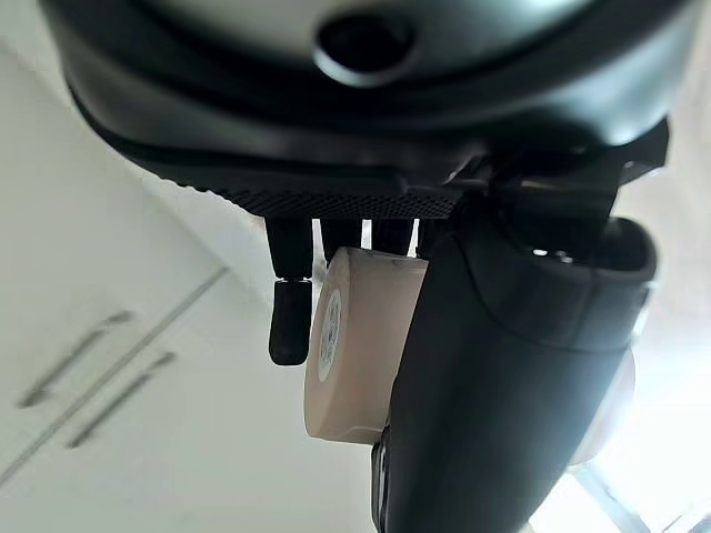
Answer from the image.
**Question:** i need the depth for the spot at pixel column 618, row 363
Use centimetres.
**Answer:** 6.1

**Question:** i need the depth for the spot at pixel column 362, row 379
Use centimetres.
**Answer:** 9.6

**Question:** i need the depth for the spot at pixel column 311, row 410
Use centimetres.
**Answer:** 11.4

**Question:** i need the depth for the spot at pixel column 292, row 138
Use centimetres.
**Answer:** 5.1

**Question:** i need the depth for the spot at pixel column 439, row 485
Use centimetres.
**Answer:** 7.5

